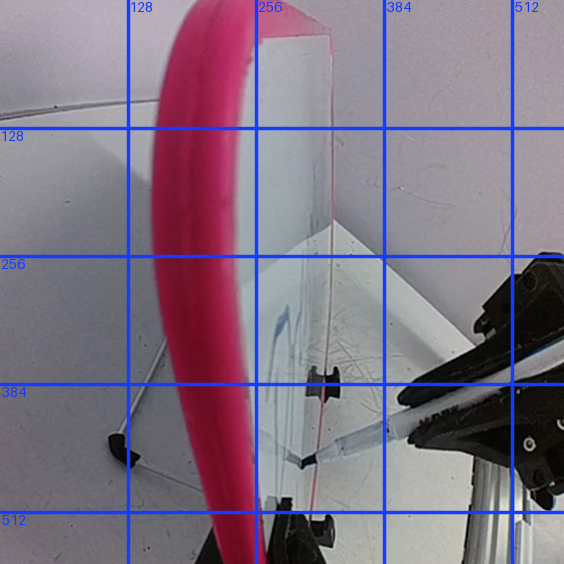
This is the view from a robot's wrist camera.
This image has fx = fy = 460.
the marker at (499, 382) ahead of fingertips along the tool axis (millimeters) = 54
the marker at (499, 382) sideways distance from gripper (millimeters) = 82 to the right
